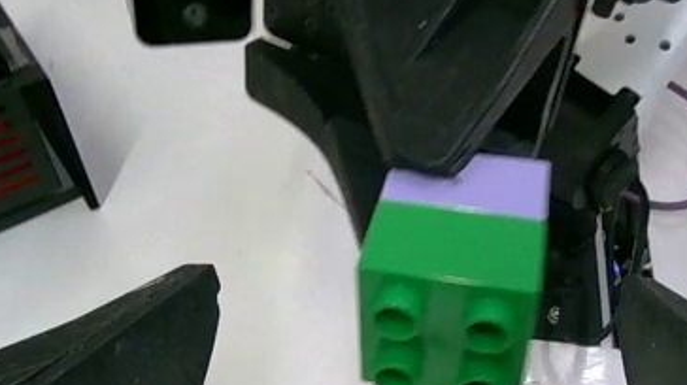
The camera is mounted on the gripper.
To keep the green lego seen at column 450, row 276 in the shot while discarding one half, left or right, which half goes? Return JSON.
Answer: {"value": "left"}
Turning the image 90 degrees counterclockwise, in which half would the purple lego seen at column 501, row 185 land, top or bottom? Return JSON.
Answer: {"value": "top"}
